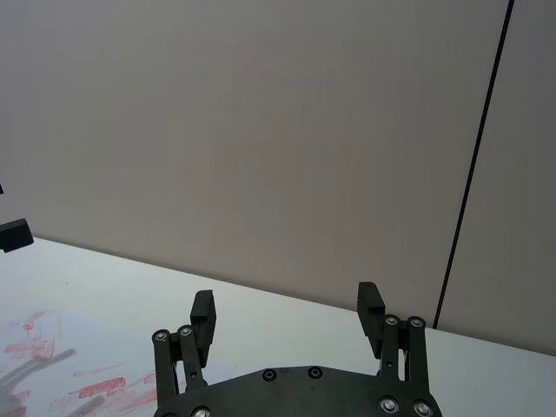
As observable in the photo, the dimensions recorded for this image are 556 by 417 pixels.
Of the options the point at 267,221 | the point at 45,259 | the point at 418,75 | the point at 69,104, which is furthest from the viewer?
the point at 45,259

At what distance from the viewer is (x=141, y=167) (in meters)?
0.525

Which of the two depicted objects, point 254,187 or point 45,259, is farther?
point 45,259

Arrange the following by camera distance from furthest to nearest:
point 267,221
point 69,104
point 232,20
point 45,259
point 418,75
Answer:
1. point 45,259
2. point 69,104
3. point 267,221
4. point 232,20
5. point 418,75

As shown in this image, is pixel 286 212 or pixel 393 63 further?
pixel 286 212

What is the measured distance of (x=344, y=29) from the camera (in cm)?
38.8

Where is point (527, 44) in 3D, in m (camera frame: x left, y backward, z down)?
(-0.251, -0.343, -0.167)

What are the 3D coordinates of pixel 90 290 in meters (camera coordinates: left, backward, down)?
(0.277, -0.497, 0.120)

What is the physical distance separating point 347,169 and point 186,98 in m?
0.242

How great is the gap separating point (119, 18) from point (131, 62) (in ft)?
0.190

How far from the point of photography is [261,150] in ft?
1.511

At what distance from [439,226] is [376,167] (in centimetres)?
10.7

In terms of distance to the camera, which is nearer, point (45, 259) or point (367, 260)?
point (367, 260)

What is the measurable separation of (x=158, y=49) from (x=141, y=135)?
124 millimetres

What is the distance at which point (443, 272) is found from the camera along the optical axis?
438 millimetres

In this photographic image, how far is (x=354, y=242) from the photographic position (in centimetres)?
46.1

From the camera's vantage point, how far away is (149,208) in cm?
54.4

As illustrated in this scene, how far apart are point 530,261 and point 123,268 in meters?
0.575

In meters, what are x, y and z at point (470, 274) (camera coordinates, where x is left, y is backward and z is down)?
(-0.241, -0.428, 0.084)

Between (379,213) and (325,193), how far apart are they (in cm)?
7.4

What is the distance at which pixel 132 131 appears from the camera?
1.676 feet

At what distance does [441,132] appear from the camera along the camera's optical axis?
0.392m

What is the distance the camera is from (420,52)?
374 millimetres
